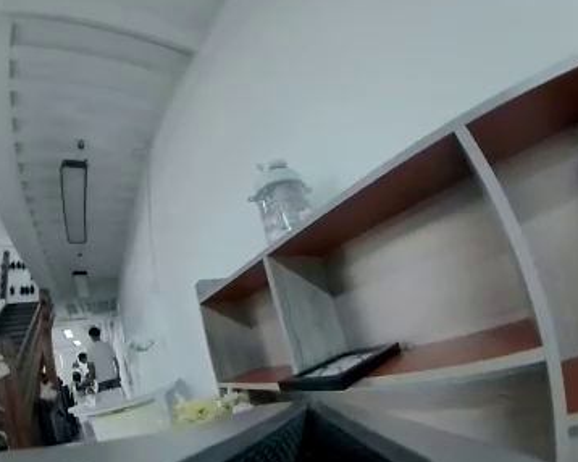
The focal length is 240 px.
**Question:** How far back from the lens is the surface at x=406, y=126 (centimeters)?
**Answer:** 37.4 centimeters

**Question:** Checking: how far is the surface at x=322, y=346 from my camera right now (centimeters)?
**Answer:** 36.2 centimeters

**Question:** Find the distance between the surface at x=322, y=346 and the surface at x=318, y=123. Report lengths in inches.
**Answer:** 17.6 inches

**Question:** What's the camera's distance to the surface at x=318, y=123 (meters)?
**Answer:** 0.520 meters

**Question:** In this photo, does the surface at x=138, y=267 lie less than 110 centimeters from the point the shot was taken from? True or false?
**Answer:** false

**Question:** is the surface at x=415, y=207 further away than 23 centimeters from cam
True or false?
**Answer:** true

